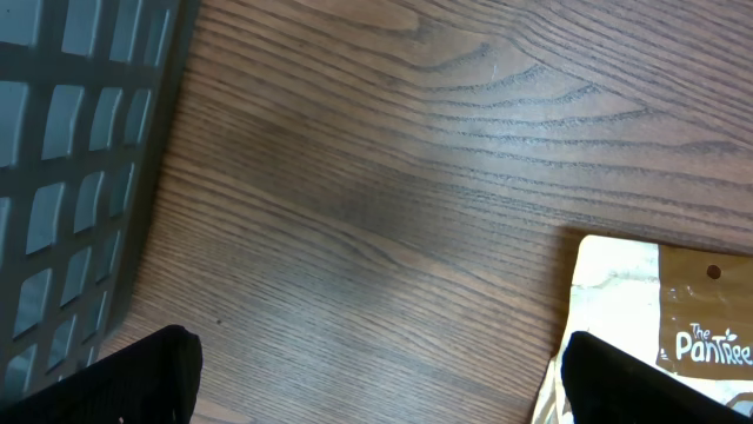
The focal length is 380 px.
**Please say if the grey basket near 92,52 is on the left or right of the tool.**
left

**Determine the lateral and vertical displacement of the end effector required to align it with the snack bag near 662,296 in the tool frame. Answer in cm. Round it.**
15cm to the right / 5cm down

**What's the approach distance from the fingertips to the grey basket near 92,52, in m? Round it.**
0.07m

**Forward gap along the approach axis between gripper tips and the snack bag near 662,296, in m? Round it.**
0.09m

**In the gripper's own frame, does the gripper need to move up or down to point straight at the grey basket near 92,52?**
up

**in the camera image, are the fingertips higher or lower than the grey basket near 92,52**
lower

